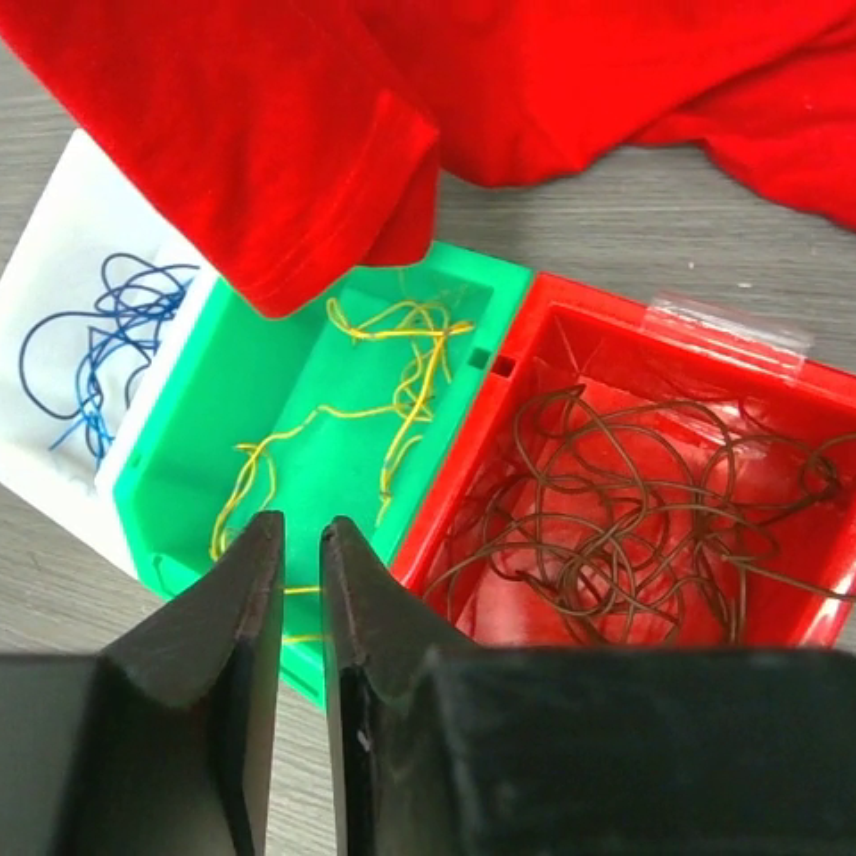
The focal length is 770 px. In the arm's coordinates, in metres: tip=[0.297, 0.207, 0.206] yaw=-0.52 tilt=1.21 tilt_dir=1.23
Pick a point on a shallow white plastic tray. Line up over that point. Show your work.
Shallow white plastic tray: at (93, 222)
Spot straight below the gripper: (505, 601)
Error right in the image ≈ -0.180 m
Error up in the image ≈ 0.192 m
Image right, in the arm's axes = (cos(yaw), sin(yaw)) = (cos(-0.52), sin(-0.52)) = (0.868, -0.497)
Image up, in the arm's axes = (-sin(yaw), cos(yaw)) = (0.497, 0.868)
Move = error right × image right + error up × image up = -0.180 × (0.868, -0.497) + 0.192 × (0.497, 0.868) = (-0.061, 0.256) m
Goal = tip + move = (0.297, 0.207) + (-0.061, 0.256) = (0.236, 0.463) m
Length of the move = √((-0.061)² + 0.256²) = 0.263 m
Already lined up (within 0.02 m)? 0.263 ≥ 0.02, so no
